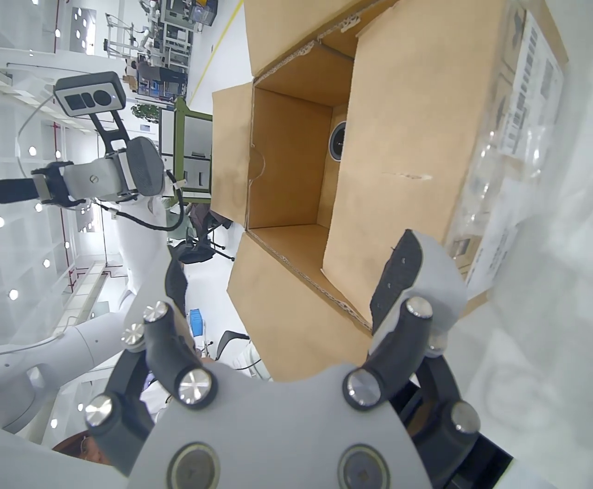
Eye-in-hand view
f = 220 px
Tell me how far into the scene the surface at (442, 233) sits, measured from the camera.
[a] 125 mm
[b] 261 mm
[a]
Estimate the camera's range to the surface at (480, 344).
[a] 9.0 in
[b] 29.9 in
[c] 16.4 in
[a]
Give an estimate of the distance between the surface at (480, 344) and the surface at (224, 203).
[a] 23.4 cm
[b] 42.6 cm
[b]
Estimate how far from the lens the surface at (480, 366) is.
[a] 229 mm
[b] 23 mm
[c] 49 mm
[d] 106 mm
[a]
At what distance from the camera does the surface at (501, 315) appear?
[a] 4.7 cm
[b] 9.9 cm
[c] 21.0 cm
[c]
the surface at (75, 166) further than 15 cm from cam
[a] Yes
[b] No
[a]
